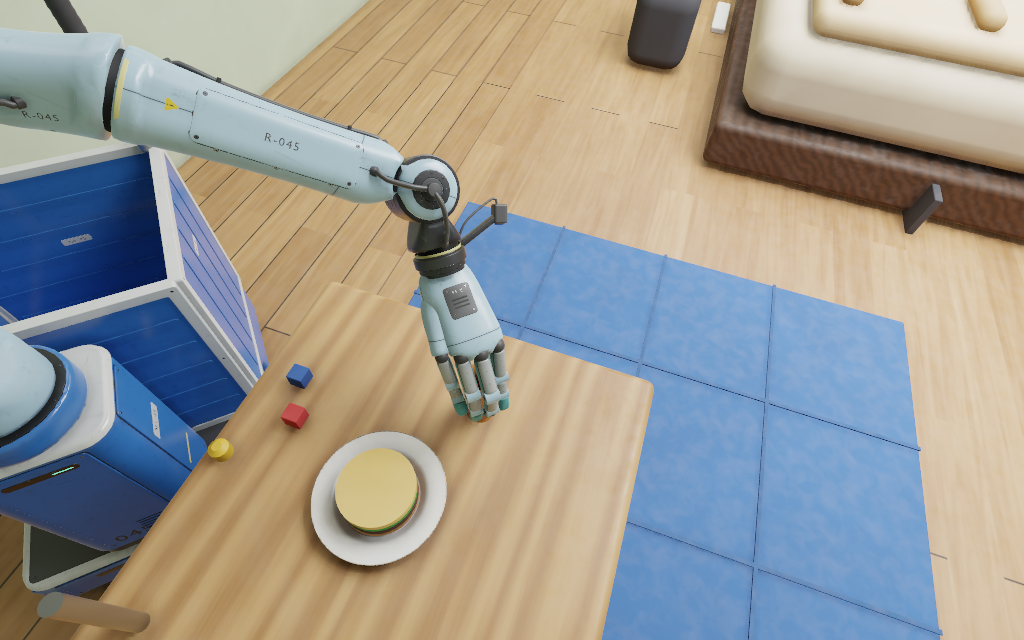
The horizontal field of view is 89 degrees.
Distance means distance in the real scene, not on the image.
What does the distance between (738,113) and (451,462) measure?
2055mm

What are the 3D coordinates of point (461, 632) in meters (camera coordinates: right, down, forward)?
(-0.061, 0.379, 0.635)

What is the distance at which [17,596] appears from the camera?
1.254 metres

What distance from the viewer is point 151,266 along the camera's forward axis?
4.724 feet

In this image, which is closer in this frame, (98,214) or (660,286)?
(98,214)

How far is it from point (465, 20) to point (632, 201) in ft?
5.406

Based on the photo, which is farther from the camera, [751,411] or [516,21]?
[516,21]

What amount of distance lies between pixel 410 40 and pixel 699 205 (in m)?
1.801

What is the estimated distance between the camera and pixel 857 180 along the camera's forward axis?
6.976 ft

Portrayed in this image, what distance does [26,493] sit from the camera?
86.5 cm

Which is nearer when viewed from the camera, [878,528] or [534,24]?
[878,528]

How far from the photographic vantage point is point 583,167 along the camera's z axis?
227.5cm

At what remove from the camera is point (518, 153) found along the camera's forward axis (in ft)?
7.579

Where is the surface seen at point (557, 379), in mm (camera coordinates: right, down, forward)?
(73, 96, 843)

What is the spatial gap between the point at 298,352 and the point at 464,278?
1.203ft

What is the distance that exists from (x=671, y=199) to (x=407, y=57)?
1.579 metres

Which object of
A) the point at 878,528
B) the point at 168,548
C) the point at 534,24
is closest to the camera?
the point at 168,548

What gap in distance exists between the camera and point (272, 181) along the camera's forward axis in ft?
6.998

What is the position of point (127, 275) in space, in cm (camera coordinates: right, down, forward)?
(-104.8, -12.1, 142.8)

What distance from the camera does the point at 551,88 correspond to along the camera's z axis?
2619mm

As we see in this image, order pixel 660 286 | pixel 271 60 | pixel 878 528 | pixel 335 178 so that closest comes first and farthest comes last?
pixel 335 178
pixel 878 528
pixel 660 286
pixel 271 60

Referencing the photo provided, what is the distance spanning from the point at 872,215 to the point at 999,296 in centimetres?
52.3

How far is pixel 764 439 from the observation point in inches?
61.23
